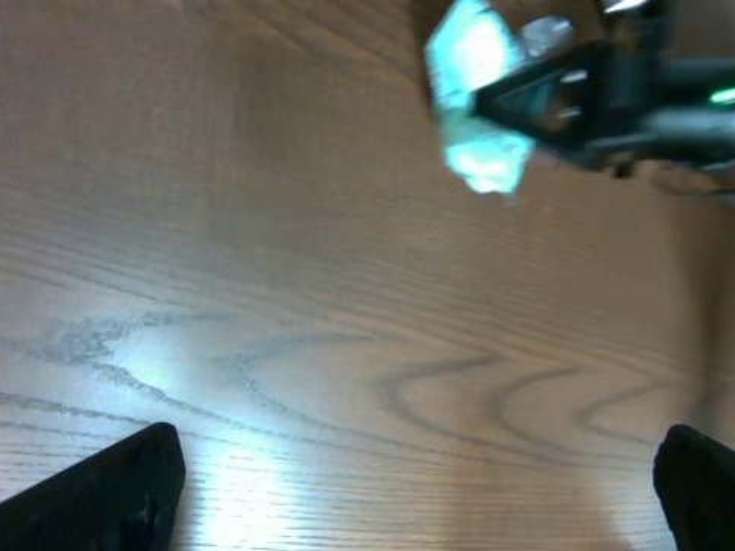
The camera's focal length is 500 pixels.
Would the spot at column 114, row 112 be farther from the viewpoint than the spot at column 539, row 123?
yep
Would the spot at column 699, row 155 be farther from the viewpoint than the spot at column 297, row 68?
nope
Between the spot at column 699, row 155 and the spot at column 539, row 123, what's the distance in metres? Tell me briefly.
Somewhere around 0.086 metres.
Check whether the distance from the camera to the spot at column 401, row 181 is below 0.6 metres.
yep
Camera-to-spot at column 398, row 254 range in metres? Tell me briefly.
Maybe 0.374 metres.
What distance separates the spot at column 106, row 415 from the camera in metres? Tell me briefly.
I'd estimate 0.338 metres.
The spot at column 297, row 68 from the spot at column 106, row 415, distance in metres? Tell me briefly.
That's roughly 0.260 metres.
